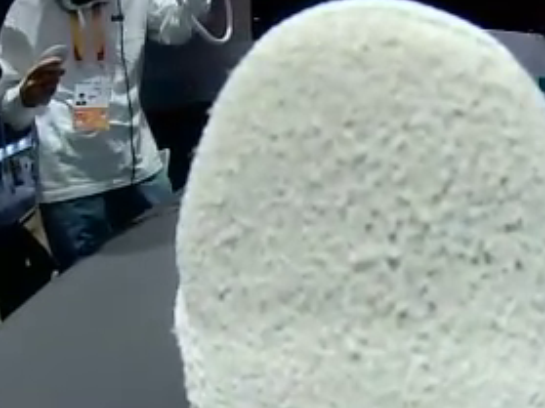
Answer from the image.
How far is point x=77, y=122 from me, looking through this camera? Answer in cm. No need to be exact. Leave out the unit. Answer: 100
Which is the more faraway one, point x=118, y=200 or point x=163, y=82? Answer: point x=163, y=82
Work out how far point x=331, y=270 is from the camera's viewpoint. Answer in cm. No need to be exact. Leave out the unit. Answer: 5
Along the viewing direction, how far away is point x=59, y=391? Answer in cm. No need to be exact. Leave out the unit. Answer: 20
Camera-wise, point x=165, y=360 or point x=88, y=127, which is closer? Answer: point x=165, y=360
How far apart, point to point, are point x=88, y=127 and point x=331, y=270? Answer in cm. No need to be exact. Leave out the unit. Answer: 112
